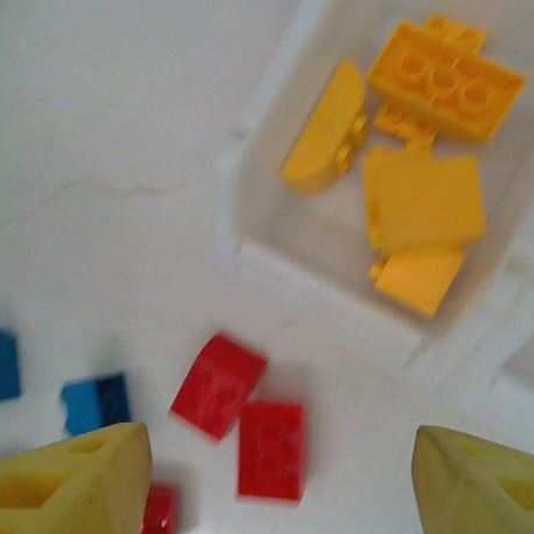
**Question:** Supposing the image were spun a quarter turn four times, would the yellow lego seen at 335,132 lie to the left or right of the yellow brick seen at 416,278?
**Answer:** Left

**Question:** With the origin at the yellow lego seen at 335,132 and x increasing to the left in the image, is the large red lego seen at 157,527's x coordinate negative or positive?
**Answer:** Positive

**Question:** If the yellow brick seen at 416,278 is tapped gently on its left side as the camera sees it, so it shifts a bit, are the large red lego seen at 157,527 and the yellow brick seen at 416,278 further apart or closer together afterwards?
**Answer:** Further apart

